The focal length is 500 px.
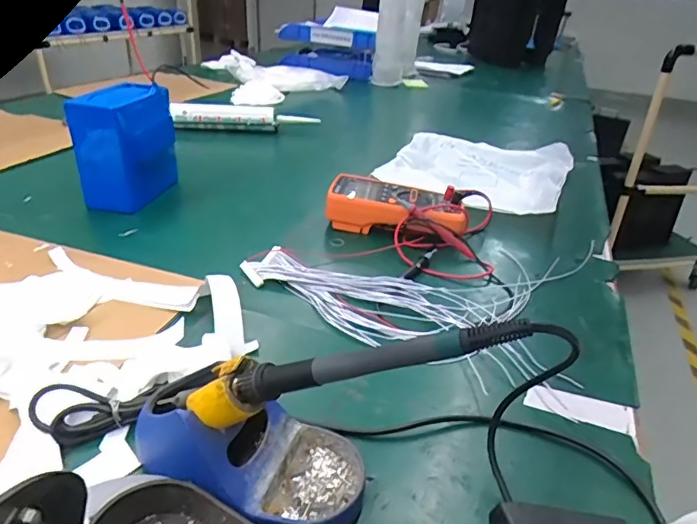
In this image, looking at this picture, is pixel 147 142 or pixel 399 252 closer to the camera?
pixel 399 252

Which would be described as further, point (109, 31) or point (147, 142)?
point (109, 31)

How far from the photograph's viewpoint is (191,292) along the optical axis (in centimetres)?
50.1

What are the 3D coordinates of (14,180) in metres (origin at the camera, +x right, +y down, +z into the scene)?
(-0.481, -0.117, 0.720)

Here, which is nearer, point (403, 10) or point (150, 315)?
point (150, 315)

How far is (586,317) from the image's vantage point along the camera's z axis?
53.4cm

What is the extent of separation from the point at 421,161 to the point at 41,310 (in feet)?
2.00

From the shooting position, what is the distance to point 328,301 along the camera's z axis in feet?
1.72

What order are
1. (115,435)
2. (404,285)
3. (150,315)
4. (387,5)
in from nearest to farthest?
(115,435)
(150,315)
(404,285)
(387,5)

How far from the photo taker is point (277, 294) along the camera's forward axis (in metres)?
0.53

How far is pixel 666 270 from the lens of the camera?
1892 mm

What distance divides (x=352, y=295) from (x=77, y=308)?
272 millimetres

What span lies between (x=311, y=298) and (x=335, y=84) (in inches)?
35.52

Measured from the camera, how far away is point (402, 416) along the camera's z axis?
0.40 metres

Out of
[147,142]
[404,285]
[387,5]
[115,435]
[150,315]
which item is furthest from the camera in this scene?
[387,5]

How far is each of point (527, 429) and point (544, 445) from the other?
16mm

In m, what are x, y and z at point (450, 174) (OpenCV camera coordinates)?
(0.172, -0.147, 0.845)

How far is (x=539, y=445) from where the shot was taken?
0.38 metres

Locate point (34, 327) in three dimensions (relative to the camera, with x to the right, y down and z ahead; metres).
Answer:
(-0.282, 0.059, 0.448)

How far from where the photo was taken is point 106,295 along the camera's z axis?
507 millimetres

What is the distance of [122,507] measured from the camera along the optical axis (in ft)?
1.02

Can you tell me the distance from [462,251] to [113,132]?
46.0cm

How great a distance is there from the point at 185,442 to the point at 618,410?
0.34 meters
